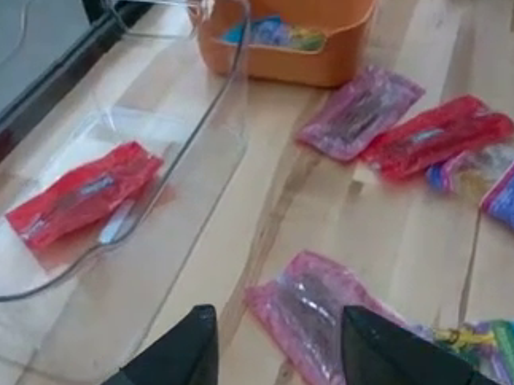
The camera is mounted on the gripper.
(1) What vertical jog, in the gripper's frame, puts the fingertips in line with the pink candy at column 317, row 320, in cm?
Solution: 8.8 centimeters down
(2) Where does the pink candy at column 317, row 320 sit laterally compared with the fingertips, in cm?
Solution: 3.6 centimeters right
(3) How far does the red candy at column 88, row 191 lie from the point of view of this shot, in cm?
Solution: 36.6 centimeters
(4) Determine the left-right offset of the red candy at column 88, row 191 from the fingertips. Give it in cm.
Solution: 11.4 centimeters left
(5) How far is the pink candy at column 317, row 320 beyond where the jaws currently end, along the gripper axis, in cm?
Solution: 16.1 centimeters
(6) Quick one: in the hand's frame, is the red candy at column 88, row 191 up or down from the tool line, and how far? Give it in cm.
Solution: 3.9 centimeters down
